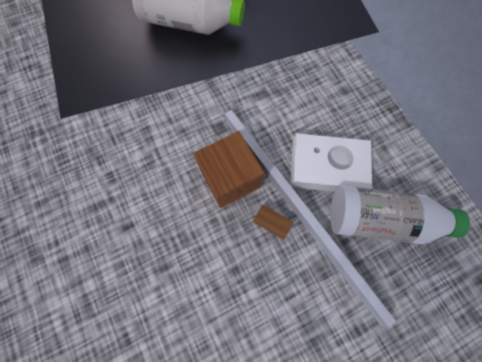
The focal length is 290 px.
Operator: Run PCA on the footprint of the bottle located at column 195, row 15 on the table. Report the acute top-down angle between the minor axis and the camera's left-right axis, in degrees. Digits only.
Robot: 76
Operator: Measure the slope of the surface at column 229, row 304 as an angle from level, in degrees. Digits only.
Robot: 0
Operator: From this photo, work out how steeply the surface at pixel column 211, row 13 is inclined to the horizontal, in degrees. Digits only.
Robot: 67
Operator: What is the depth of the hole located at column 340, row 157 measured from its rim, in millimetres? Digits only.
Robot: 15
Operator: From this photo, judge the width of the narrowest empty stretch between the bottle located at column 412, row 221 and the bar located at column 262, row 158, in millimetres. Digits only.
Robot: 6
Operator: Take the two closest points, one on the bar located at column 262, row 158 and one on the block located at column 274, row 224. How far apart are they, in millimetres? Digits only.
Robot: 11
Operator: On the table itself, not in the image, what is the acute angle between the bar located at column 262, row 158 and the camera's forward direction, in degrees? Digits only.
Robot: 35
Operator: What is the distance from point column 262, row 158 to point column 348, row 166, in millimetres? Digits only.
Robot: 103
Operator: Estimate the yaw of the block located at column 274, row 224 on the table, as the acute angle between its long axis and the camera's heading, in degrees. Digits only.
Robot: 60
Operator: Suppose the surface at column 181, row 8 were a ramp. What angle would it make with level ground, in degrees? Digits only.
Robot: 60
